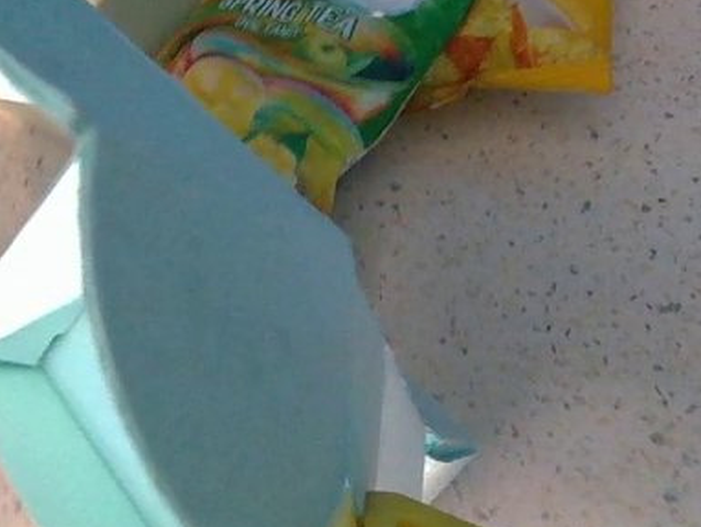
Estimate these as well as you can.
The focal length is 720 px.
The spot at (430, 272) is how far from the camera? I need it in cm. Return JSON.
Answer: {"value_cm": 26.3}
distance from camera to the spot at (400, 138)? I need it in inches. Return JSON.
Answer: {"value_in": 11.5}
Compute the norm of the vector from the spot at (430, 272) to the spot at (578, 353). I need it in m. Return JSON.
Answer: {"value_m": 0.059}
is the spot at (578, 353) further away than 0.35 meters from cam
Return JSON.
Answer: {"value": false}
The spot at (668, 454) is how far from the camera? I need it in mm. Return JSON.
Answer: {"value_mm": 218}
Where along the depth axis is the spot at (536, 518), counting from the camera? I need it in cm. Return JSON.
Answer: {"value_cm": 21.8}
